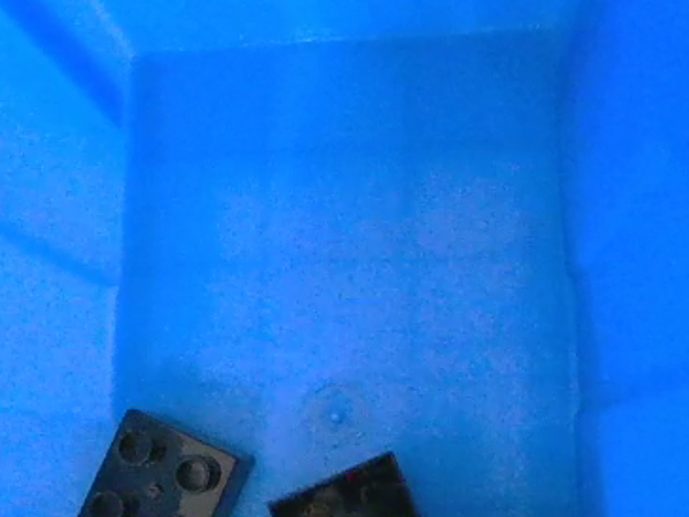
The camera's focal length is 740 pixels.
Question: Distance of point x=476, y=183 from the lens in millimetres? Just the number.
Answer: 211

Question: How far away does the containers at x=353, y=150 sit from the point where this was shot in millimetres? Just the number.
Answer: 218

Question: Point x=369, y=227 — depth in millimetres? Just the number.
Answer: 212

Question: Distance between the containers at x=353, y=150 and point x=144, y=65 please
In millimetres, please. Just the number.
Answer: 71

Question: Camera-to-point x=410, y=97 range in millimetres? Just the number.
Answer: 219

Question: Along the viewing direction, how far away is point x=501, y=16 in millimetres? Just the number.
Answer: 214

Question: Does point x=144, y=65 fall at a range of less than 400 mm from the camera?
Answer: Yes.

